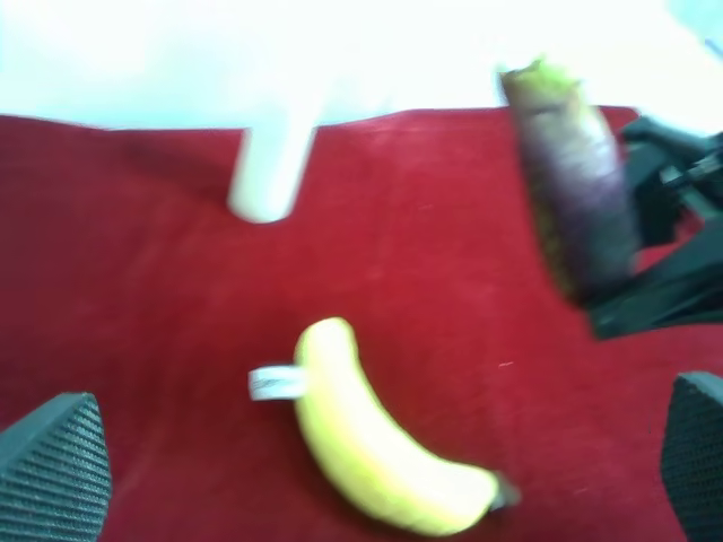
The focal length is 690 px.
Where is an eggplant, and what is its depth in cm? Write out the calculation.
Location: (568, 153)
Endpoints: (527, 189), (622, 166)
Span in pixels = √((622 − 527)² + (189 − 166)²) = 98 px
Real span ≈ 4.2 cm
Distance = focal length × real span / span in pixels = 690 × 4.2 / 98 = 29.6 cm
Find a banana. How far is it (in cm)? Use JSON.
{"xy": [430, 496], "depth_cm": 43.1}
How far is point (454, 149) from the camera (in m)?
0.77
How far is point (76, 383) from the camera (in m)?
0.43
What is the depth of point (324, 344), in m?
0.47
